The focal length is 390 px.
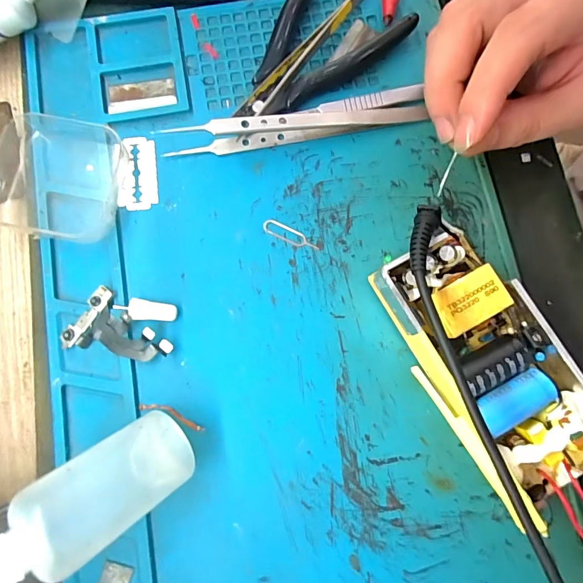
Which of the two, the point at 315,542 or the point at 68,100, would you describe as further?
the point at 68,100

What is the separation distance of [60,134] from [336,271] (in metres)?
0.170

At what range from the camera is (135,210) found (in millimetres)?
214

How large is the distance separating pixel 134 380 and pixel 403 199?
0.173m

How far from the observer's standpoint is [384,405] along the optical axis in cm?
20.1

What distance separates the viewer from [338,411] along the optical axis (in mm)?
200

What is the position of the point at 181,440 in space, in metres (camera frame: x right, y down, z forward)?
(-0.049, 0.067, 0.176)

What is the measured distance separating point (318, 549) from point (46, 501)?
12.2cm

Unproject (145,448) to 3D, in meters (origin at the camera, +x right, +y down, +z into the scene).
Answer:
(-0.062, 0.067, 0.167)

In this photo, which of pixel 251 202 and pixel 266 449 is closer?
pixel 266 449

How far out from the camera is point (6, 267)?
0.212 metres

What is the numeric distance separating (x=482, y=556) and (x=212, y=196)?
8.90 inches

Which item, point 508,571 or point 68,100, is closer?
point 508,571

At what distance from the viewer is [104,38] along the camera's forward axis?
230 mm

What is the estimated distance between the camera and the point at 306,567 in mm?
187

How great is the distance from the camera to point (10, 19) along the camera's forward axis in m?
0.206

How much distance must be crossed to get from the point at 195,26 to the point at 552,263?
0.814 ft

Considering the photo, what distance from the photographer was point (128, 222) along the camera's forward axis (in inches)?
8.37

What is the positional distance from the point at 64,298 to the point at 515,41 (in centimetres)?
23.4

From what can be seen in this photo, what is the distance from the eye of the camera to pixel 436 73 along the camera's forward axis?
0.170 m

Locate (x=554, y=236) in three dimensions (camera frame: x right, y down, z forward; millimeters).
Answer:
(145, -30, 218)
